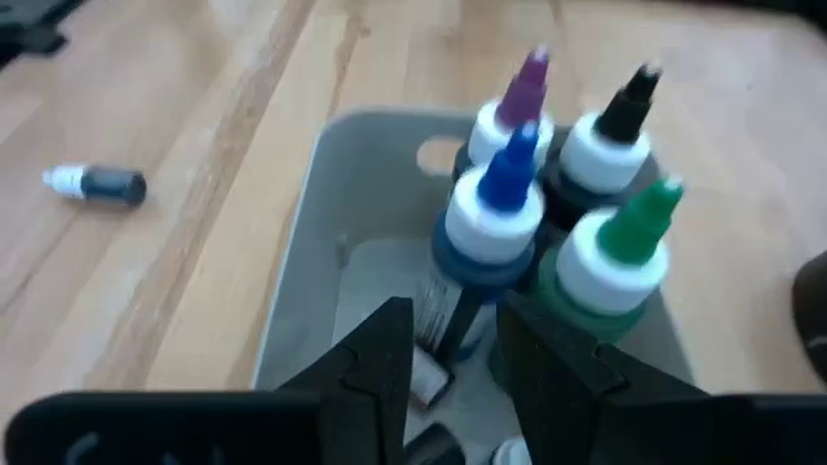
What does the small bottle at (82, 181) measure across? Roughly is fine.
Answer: 2 centimeters
